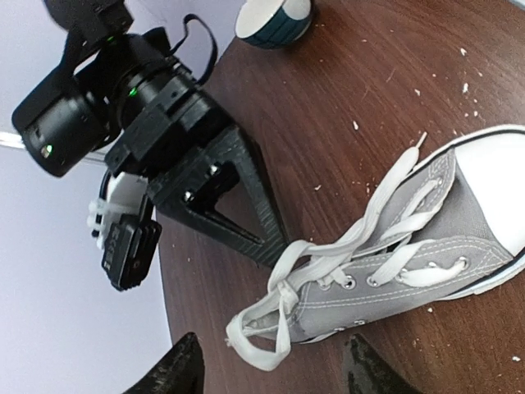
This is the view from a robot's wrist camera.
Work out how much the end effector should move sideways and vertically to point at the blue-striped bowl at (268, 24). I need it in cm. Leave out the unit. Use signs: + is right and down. [-0.5, -16.2]
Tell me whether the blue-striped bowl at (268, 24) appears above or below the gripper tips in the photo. above
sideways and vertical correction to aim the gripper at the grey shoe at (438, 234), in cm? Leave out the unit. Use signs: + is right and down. [+8.8, -2.0]
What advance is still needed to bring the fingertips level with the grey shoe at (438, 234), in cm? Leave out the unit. 4.7
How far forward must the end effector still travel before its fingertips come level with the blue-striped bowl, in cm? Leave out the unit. 26.1
